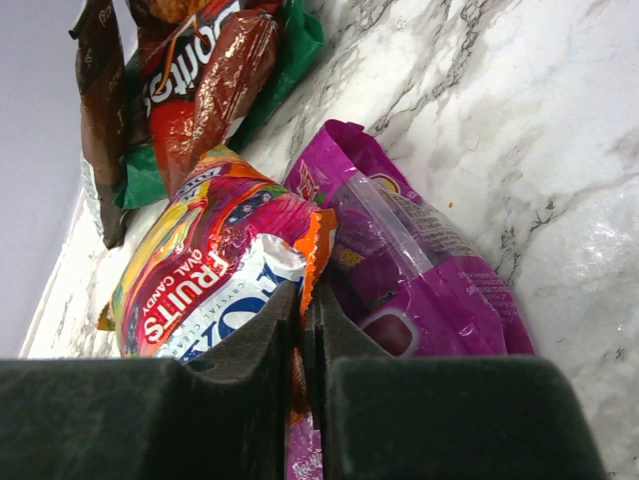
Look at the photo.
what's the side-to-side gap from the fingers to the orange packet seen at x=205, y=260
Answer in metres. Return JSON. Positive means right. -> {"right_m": -0.041}
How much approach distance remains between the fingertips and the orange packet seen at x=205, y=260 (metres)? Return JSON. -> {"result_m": 0.017}
